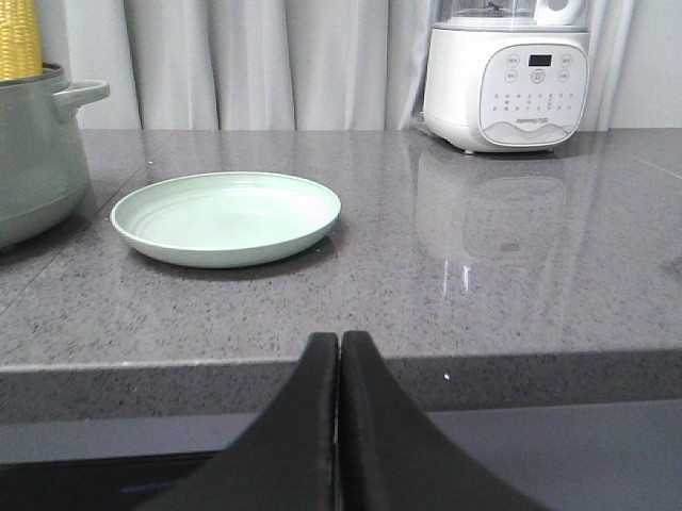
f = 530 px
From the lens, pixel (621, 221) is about 52.9 centimetres away.
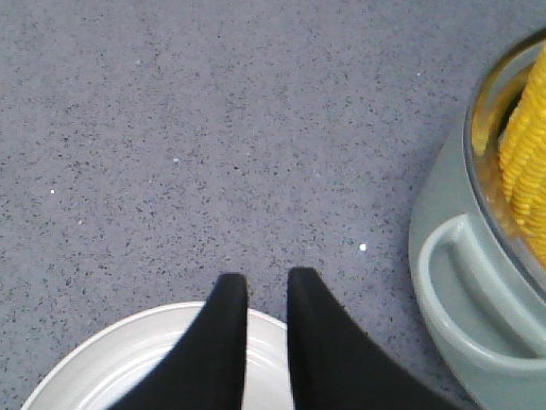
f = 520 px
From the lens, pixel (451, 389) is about 32.1 centimetres away.
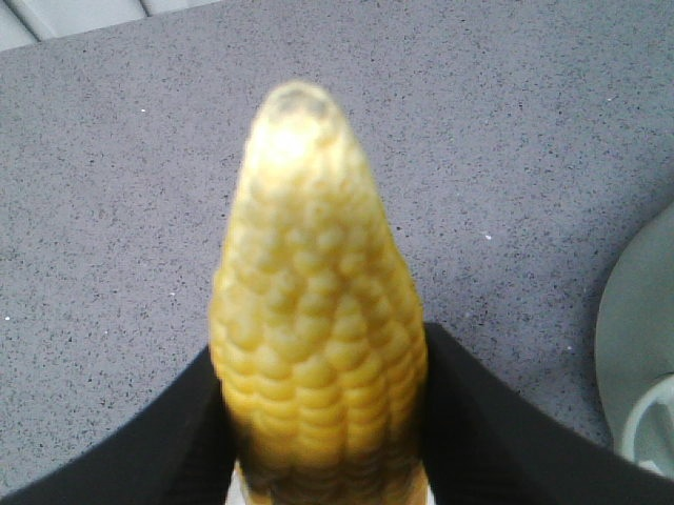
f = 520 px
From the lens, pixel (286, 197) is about 7.6 centimetres away.
